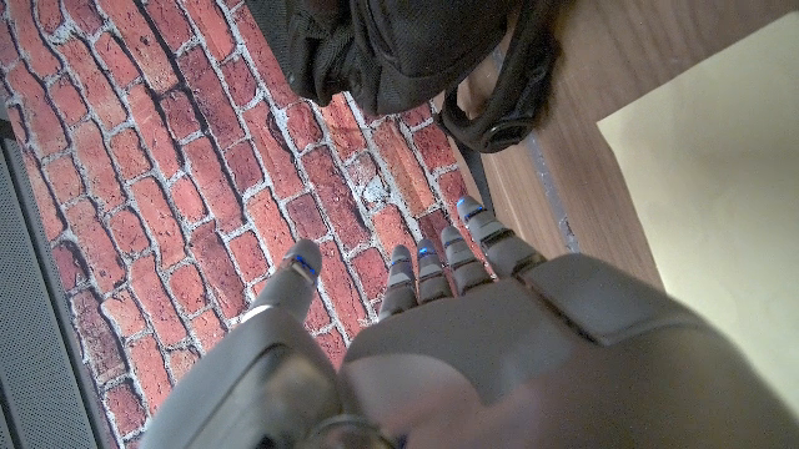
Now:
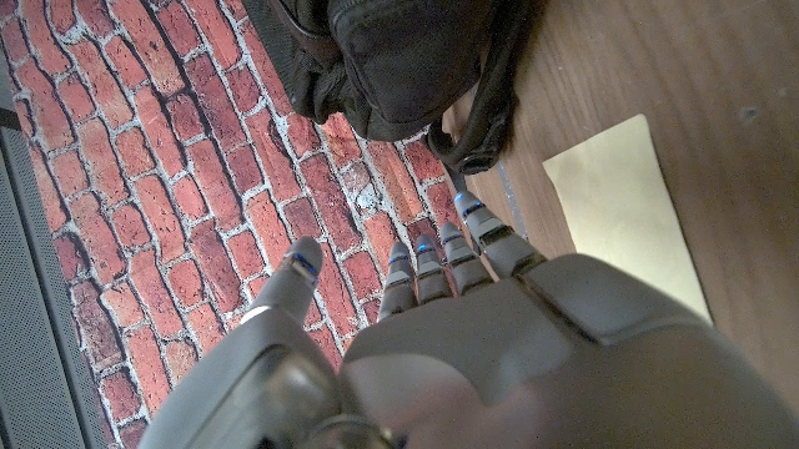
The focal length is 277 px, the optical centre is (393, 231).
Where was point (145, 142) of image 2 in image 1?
[140, 143]
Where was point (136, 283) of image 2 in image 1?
[137, 291]
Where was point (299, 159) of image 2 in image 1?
[300, 152]
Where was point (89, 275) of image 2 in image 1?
[88, 284]
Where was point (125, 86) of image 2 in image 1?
[117, 85]
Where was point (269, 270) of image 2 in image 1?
[272, 271]
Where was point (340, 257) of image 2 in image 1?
[347, 255]
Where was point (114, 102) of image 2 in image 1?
[107, 103]
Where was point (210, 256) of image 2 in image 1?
[211, 259]
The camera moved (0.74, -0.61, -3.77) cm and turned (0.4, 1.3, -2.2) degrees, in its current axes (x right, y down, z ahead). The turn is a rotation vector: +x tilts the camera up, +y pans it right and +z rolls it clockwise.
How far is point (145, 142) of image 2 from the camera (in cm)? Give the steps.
In image 1: (140, 143)
Lens distortion: small
Without the rotation = (140, 143) rotated by (-0.4, -1.3, 2.2) degrees = (132, 133)
Parallax in x = 132 - 145 = -13 px
Pixels from centre = 132 - 393 = -261 px
Depth = (focal length * move right - pixels from centre * move ahead) / parallax = (277 * 0.74 - (-261) * (-3.77)) / (-13) = (204.98 - 983.97) / (-13) = -778.99 / (-13) = 59.9 cm
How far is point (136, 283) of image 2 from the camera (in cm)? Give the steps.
In image 1: (137, 291)
Lens distortion: small
Without the rotation = (137, 291) rotated by (-0.4, -1.3, 2.2) degrees = (122, 284)
Parallax in x = 122 - 136 = -14 px
Pixels from centre = 122 - 393 = -271 px
Depth = (focal length * move right - pixels from centre * move ahead) / parallax = (277 * 0.74 - (-271) * (-3.77)) / (-14) = (204.98 - 1021.67) / (-14) = -816.69 / (-14) = 58.3 cm
